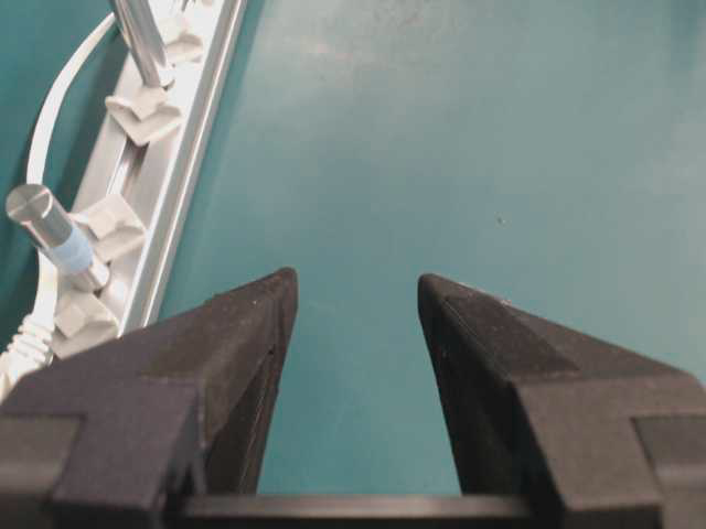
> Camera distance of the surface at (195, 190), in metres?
0.270 m
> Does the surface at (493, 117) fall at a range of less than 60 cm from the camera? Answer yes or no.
Yes
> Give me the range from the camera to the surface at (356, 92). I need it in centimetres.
28.8 cm
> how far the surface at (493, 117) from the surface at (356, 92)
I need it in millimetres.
57 mm
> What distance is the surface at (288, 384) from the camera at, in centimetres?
24.3 cm
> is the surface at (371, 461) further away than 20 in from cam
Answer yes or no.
No
